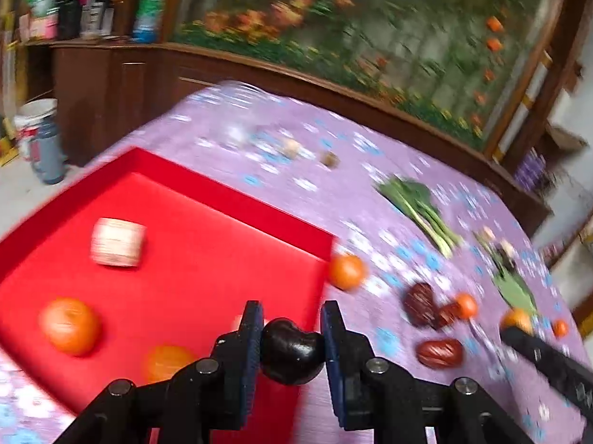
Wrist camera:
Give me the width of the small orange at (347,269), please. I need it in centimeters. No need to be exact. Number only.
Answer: 4
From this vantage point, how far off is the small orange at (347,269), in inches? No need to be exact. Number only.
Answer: 10
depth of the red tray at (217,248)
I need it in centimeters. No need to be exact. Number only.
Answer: 25
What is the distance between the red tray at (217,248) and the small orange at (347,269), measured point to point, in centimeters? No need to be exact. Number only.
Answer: 12
